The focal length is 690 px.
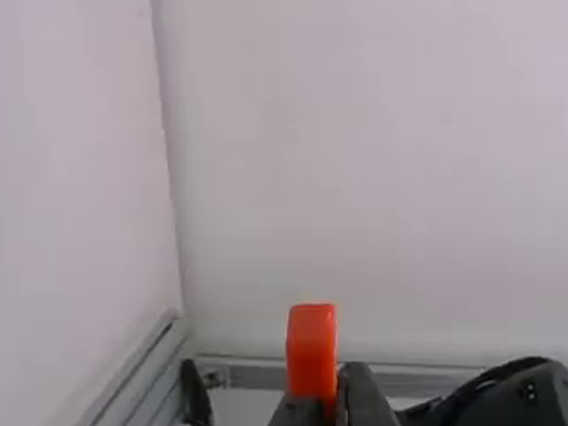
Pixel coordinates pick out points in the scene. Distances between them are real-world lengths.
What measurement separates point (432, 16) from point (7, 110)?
51.5 cm

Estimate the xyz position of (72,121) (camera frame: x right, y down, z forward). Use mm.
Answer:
(-220, -97, 723)

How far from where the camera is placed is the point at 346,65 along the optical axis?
2.908ft

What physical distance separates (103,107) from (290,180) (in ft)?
0.928

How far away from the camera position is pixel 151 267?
36.65 inches

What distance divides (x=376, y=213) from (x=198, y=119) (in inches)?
11.04

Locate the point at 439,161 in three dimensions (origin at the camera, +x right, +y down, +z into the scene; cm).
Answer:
(20.8, -7.0, 90.0)

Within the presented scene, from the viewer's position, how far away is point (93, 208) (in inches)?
30.43

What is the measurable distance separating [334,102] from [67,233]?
38.3cm

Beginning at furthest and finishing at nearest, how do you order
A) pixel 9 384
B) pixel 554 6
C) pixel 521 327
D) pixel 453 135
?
1. pixel 521 327
2. pixel 453 135
3. pixel 554 6
4. pixel 9 384

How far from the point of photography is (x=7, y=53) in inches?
24.06

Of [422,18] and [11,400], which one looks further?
[422,18]

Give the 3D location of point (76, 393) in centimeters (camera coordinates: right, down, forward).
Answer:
(-21.7, 18.8, 74.8)

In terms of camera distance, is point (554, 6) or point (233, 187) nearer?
point (554, 6)

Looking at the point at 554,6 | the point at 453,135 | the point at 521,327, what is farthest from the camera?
the point at 521,327

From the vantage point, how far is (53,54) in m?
0.681

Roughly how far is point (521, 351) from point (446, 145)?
12.46 inches

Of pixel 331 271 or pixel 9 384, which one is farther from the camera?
pixel 331 271

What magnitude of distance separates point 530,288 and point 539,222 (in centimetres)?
9.7

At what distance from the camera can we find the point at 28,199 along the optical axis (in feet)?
2.136

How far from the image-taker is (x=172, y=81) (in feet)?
3.102

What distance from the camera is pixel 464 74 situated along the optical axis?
857 millimetres

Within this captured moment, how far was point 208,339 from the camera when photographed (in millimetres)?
1061
